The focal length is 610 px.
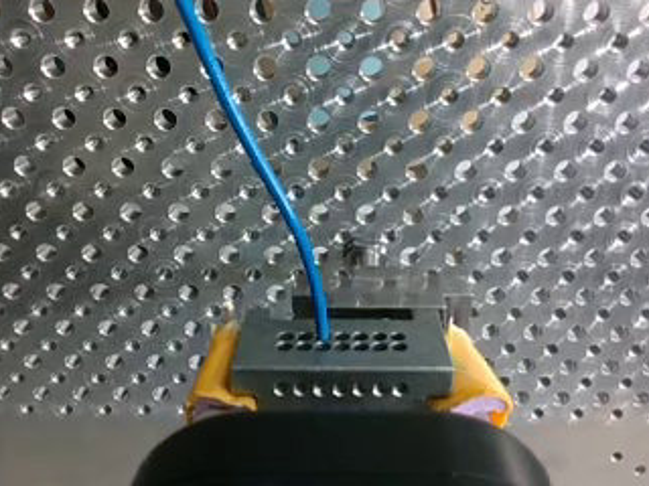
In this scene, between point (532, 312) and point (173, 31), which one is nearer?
point (173, 31)

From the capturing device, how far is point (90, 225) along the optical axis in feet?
0.87

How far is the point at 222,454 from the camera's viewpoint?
0.256 feet

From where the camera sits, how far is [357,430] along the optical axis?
0.08 m

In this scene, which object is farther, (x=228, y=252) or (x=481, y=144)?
(x=228, y=252)

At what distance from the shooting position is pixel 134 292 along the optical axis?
281 millimetres

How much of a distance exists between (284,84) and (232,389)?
15.2cm

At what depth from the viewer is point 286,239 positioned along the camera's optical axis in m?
0.27

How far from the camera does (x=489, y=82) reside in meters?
0.23

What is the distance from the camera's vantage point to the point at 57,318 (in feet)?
0.95

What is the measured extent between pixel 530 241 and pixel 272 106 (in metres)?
0.12

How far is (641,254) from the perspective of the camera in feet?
0.88

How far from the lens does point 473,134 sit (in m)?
0.24

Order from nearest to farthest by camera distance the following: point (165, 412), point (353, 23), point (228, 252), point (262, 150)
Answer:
point (353, 23), point (262, 150), point (228, 252), point (165, 412)

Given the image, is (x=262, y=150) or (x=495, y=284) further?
(x=495, y=284)

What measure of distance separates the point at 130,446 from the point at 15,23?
0.699 feet

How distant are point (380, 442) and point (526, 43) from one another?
7.53 inches

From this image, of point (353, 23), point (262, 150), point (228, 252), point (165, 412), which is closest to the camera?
point (353, 23)

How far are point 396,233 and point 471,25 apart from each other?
8.8 centimetres

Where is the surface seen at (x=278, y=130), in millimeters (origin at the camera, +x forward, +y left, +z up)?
(245, 18, 45)

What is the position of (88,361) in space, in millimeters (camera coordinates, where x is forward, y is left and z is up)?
(300, 115, -58)

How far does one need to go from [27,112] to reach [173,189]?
62 millimetres

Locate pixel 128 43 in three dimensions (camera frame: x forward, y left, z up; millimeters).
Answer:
(232, 73, 75)
